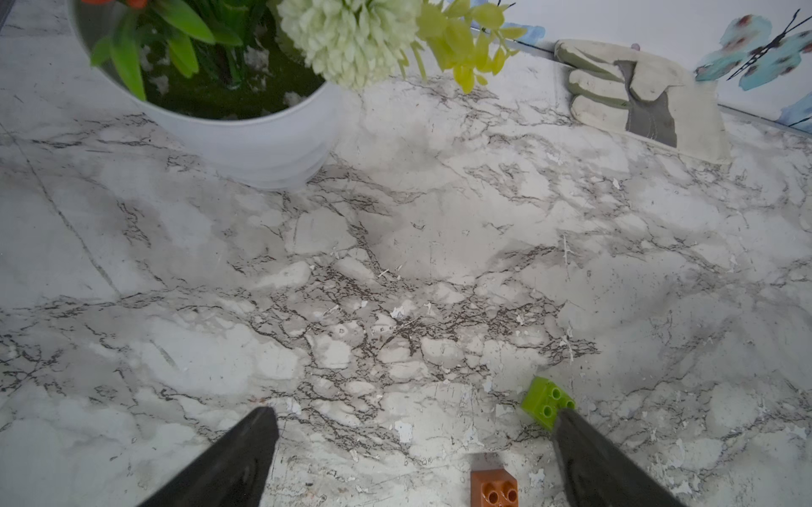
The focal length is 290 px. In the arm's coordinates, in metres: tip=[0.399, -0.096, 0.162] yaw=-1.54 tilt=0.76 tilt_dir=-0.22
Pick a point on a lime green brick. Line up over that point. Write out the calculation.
Lime green brick: pixel (544, 400)
Spot straight below the gripper: (368, 372)
Gap right in the image ≈ 0.147 m
Gap up in the image ≈ -0.023 m
Image right, in the arm's axes = (cos(yaw), sin(yaw)) = (cos(-1.54), sin(-1.54)) = (0.031, -1.000)
Image up, in the arm's axes = (-sin(yaw), cos(yaw)) = (1.000, 0.031)
Move = gap right × image right + gap up × image up = 0.147 × (0.031, -1.000) + (-0.023) × (1.000, 0.031) = (-0.018, -0.148) m
New position = tip + move = (0.399, -0.096) + (-0.018, -0.148) = (0.381, -0.244) m
Length of the move = √((-0.018)² + (-0.148)²) = 0.149 m
Already lined up (within 0.02 m)? 0.149 ≥ 0.02, so no
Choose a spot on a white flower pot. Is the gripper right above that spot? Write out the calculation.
White flower pot: pixel (246, 140)
Spot straight below the gripper: (368, 372)
Gap right in the image ≈ -0.077 m
Gap up in the image ≈ 0.117 m
Image right, in the arm's axes = (cos(yaw), sin(yaw)) = (cos(-1.54), sin(-1.54)) = (0.031, -1.000)
Image up, in the arm's axes = (-sin(yaw), cos(yaw)) = (1.000, 0.031)
Move = gap right × image right + gap up × image up = -0.077 × (0.031, -1.000) + 0.117 × (1.000, 0.031) = (0.115, 0.081) m
New position = tip + move = (0.399, -0.096) + (0.115, 0.081) = (0.514, -0.015) m
Length of the move = √(0.115² + 0.081²) = 0.141 m
Lined up (within 0.02 m)? 0.141 ≥ 0.02, so no
